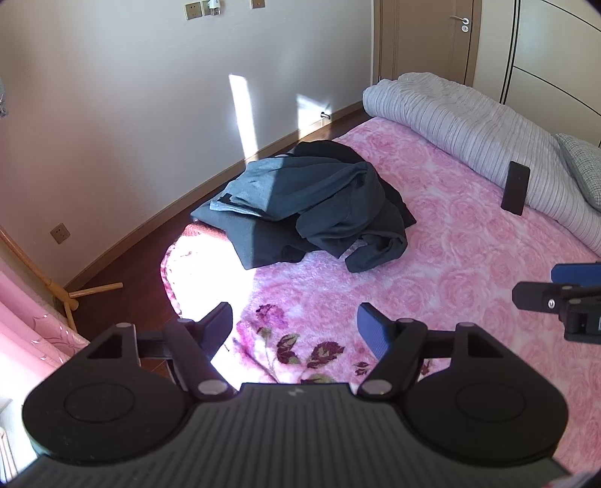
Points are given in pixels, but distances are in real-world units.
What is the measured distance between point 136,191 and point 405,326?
55.46 inches

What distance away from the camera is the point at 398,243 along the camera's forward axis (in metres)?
0.47

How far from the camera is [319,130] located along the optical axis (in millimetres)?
1795

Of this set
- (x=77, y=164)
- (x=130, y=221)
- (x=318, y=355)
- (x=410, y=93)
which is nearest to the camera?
(x=318, y=355)

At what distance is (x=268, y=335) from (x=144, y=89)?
3.644 feet

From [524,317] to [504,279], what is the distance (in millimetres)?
98

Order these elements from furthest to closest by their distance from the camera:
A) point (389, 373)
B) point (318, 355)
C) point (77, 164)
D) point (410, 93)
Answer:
point (77, 164), point (410, 93), point (318, 355), point (389, 373)

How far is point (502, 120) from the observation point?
61.7cm

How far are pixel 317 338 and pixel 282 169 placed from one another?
1.045ft

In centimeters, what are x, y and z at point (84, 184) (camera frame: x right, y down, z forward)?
(-96.5, -29.8, 95.1)

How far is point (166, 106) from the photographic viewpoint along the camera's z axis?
3.381 ft

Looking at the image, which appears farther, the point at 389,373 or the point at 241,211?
the point at 241,211

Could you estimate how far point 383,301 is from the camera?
48.3 cm

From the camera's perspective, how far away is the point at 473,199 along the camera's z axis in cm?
57.4

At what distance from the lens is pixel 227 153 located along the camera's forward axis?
143.5 centimetres

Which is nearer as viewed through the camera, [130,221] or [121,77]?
[121,77]

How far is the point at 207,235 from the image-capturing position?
22.49 inches

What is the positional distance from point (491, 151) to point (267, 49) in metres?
1.18

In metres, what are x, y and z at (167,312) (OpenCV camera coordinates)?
(-0.585, 0.273, 1.119)

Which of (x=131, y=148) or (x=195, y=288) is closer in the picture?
(x=195, y=288)

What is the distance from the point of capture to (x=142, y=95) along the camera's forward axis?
0.92 meters

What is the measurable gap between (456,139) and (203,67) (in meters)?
1.09

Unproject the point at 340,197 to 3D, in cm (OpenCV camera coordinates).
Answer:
(6.5, -8.5, 43.8)
